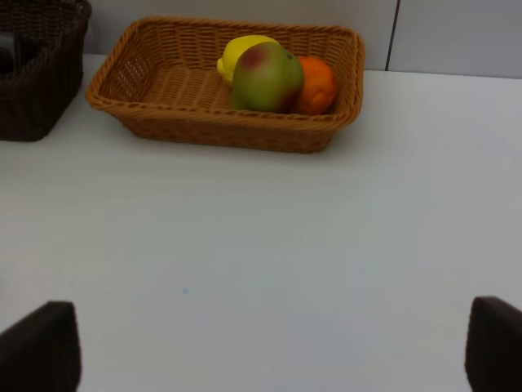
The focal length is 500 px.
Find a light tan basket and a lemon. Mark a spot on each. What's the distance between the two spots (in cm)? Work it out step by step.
Light tan basket: at (219, 135), depth ≈ 56.2 cm
Lemon: at (236, 50), depth ≈ 60.0 cm
Gap across the image ≈ 10.8 cm
Depth gap = 60.0 − 56.2 = 3.8 cm
Total distance = √(gap across the image² + depth gap²) = √(10.8² + 3.8²) = 11.4 cm
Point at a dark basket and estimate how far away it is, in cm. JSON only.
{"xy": [36, 89], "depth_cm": 55.4}
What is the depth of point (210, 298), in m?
0.44
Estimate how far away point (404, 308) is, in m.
0.44
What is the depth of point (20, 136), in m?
0.59
